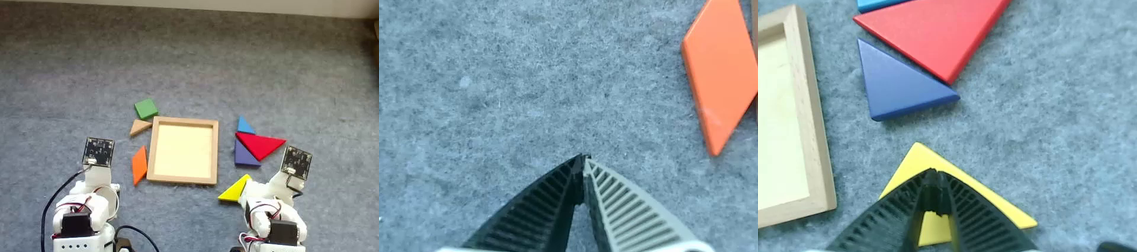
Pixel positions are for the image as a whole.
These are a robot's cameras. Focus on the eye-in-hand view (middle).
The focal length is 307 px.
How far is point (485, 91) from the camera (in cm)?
13.8
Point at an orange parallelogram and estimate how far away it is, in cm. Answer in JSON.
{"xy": [722, 63], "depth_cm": 12.0}
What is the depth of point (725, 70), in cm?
11.9
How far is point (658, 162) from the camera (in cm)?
12.7
